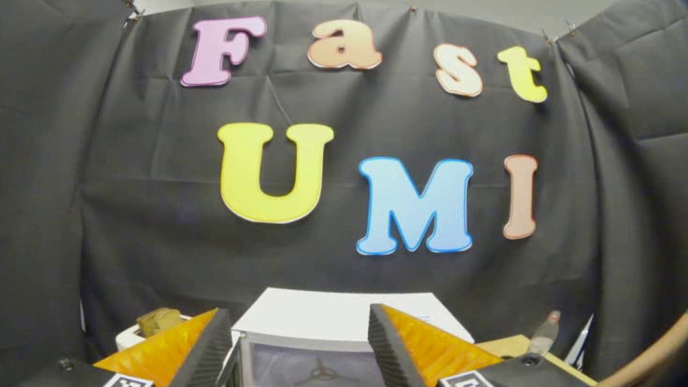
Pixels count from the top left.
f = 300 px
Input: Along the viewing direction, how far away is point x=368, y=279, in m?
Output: It's 0.851 m away.
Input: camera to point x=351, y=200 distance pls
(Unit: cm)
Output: Roughly 87.2 cm from the viewpoint.
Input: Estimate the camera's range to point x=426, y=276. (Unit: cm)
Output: 86.9 cm from the camera.
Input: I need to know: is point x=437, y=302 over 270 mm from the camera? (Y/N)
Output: Y
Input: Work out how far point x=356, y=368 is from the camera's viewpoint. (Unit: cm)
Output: Roughly 63.6 cm from the viewpoint.
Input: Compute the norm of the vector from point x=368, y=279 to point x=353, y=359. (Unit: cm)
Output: roughly 27.8 cm
